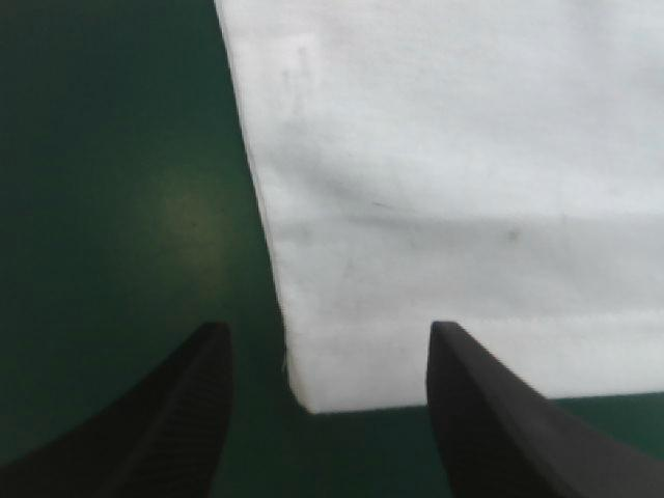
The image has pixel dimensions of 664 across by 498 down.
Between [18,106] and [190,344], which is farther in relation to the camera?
[18,106]

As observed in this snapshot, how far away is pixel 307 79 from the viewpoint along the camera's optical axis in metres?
0.137

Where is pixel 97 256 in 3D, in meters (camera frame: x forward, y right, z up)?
(0.159, -0.071, -0.010)

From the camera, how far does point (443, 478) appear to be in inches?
6.70

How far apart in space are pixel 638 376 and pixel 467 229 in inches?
2.67

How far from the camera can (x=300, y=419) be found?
17.0 cm

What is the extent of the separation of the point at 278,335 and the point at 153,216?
53mm

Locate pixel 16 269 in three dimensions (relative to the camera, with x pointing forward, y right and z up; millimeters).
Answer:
(164, -98, -14)

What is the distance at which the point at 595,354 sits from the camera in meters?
0.152

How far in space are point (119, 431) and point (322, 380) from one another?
9.7cm

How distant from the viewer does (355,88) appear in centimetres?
13.7

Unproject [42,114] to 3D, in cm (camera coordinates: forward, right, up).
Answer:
(14.8, -8.1, 3.1)

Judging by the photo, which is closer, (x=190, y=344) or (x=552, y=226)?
(x=190, y=344)

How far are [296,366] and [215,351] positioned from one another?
0.065 m

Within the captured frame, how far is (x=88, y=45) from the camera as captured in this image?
14.1cm

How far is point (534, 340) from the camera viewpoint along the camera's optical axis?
15.2cm

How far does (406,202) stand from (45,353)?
129mm

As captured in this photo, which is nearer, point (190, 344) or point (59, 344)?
point (190, 344)

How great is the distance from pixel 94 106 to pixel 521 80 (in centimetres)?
11.5

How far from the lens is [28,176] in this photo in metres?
0.153

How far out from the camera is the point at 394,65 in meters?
0.134
